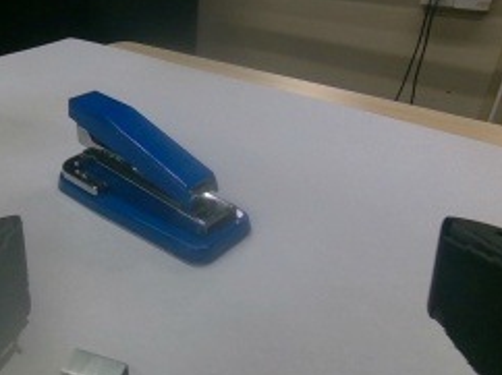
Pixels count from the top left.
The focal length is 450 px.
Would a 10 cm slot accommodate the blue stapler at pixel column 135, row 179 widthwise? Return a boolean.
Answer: true
